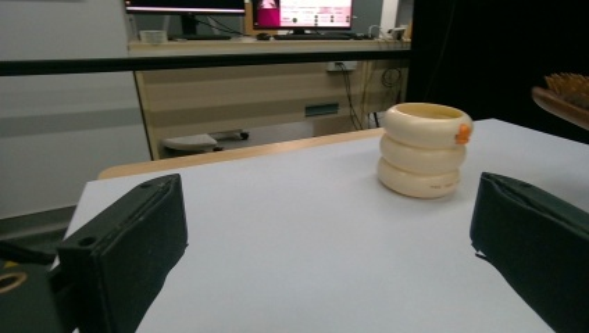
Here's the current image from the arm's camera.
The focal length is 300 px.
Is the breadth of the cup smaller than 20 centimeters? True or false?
true
